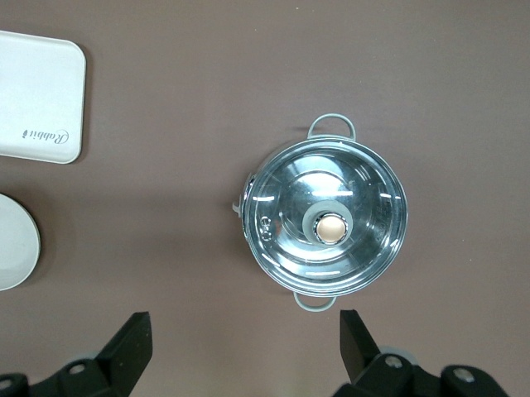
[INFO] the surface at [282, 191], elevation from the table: 0.038 metres
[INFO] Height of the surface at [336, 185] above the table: 0.029 metres
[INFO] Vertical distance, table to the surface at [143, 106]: 0.000 metres
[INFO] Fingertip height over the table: 0.447 metres
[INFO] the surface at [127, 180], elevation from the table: 0.000 metres
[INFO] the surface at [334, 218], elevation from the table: 0.178 metres
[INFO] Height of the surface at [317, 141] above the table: 0.121 metres
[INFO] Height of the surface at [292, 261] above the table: 0.100 metres
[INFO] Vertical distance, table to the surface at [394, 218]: 0.108 metres
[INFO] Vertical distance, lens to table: 0.600 metres
